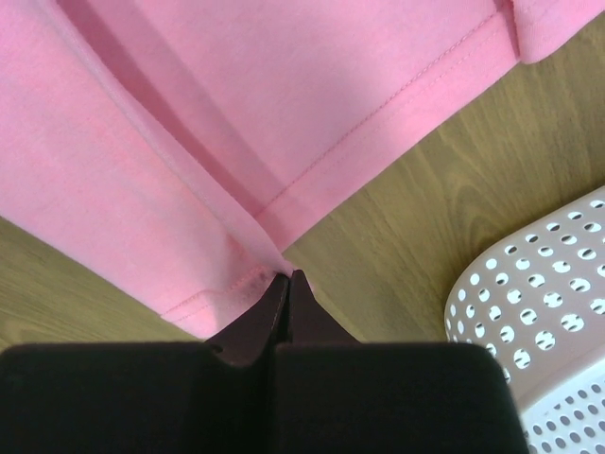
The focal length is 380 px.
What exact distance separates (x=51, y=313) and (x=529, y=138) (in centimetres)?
24.1

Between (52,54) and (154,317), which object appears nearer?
(52,54)

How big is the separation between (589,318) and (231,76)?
15.9 centimetres

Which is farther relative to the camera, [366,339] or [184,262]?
[366,339]

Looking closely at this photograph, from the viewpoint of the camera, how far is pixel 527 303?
0.16m

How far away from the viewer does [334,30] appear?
0.429ft

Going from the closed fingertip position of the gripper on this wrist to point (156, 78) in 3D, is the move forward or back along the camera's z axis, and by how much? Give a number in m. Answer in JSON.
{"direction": "back", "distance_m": 0.019}

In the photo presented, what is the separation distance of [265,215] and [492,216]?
11.9 cm

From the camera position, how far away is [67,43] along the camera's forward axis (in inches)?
4.66

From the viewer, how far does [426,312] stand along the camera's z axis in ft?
0.76

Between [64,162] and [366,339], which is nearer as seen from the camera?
[64,162]

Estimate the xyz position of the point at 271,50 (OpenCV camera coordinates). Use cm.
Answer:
(-1.2, -6.3, 13.1)

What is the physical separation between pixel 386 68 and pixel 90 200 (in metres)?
0.13

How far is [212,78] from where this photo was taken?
133 mm

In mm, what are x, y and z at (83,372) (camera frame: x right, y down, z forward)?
(-19, 13, 33)

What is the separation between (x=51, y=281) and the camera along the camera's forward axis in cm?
16.8

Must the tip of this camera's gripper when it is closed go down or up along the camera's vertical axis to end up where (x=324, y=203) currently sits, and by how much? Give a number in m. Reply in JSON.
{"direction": "up", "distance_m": 0.031}

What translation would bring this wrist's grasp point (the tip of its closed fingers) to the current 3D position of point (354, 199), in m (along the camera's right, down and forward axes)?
(0.028, -0.033, 0.023)

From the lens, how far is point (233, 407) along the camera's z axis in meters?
0.05

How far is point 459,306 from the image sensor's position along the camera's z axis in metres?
0.20

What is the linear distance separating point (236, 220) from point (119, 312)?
0.08 meters

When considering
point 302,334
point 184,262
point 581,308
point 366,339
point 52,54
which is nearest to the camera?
point 302,334

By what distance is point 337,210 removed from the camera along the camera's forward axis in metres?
0.17

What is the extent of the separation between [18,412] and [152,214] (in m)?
0.14

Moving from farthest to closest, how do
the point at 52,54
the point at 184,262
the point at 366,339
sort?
the point at 366,339, the point at 184,262, the point at 52,54

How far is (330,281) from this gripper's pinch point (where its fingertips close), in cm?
5.4

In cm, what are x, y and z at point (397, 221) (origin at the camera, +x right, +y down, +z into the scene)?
(4.6, -0.4, 18.5)
